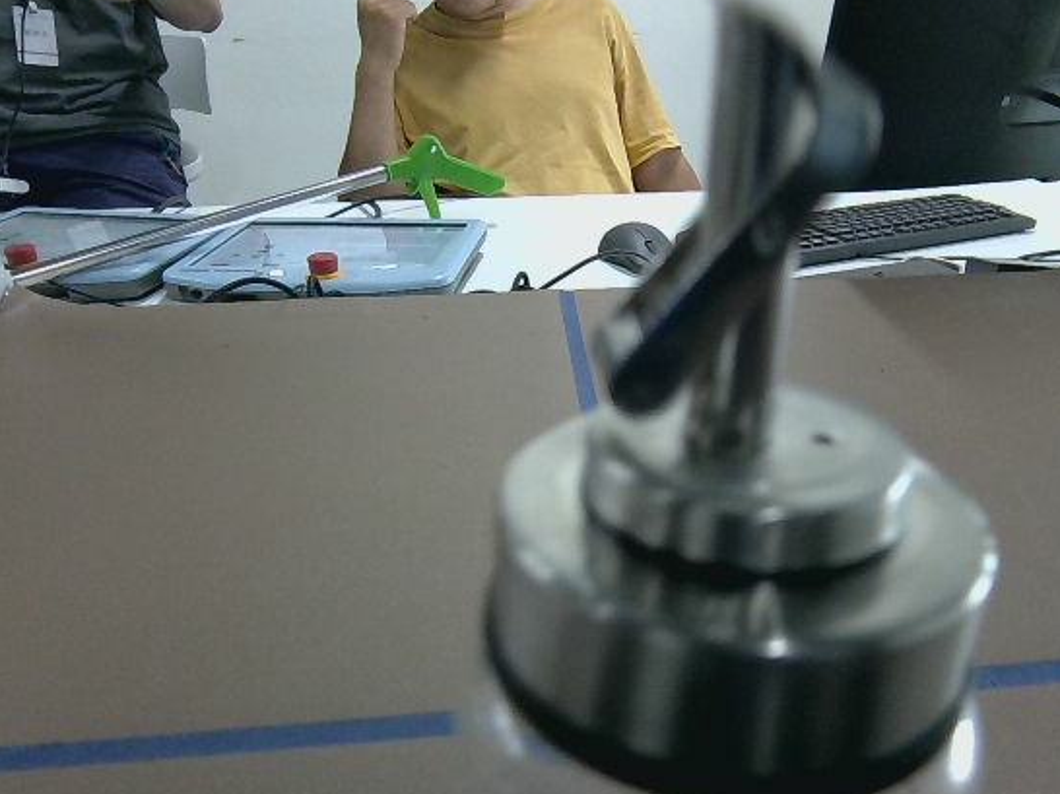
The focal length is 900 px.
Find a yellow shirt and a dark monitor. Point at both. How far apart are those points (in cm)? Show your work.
Yellow shirt: pixel (519, 96), depth ≈ 143.7 cm
Dark monitor: pixel (973, 76), depth ≈ 73.1 cm
Offset in the image plane ≈ 49.2 cm
Depth offset = 143.7 - 73.1 = 70.6 cm
Total distance = √(offset in the image plane² + depth offset²) = √(49.2² + 70.6²) = 86.1 cm
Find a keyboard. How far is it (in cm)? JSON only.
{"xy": [917, 226], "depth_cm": 108.9}
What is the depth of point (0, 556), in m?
0.36
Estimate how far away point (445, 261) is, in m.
0.94
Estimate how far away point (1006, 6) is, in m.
0.71
